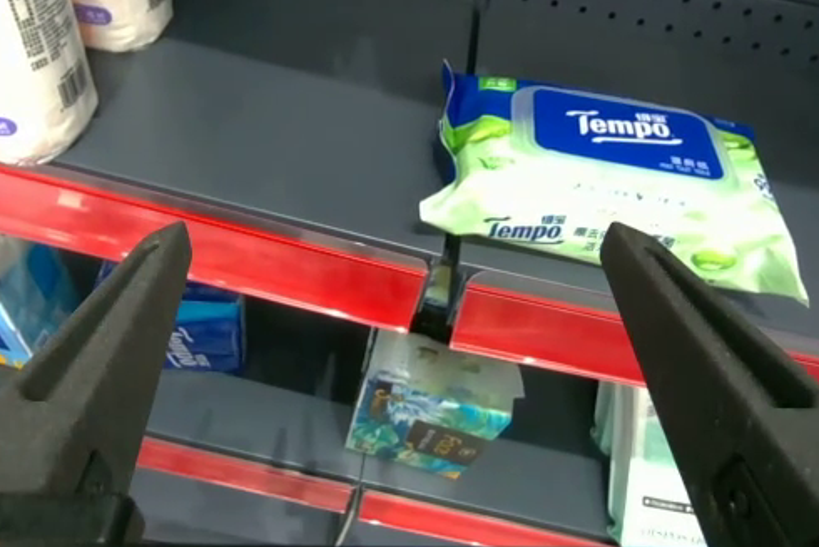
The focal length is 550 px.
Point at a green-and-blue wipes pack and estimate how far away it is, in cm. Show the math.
Location: (604, 171)
Endpoints: (449, 150), (782, 215)
Span in the image = √((782 - 449)² + (215 - 150)²) = 339 px
Actual span ≈ 17.1 cm
Distance = focal length · actual span / span in the image = 550 · 17.1 / 339 = 27.7 cm
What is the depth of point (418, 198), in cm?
31.8
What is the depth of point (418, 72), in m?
0.400
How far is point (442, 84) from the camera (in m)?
0.395
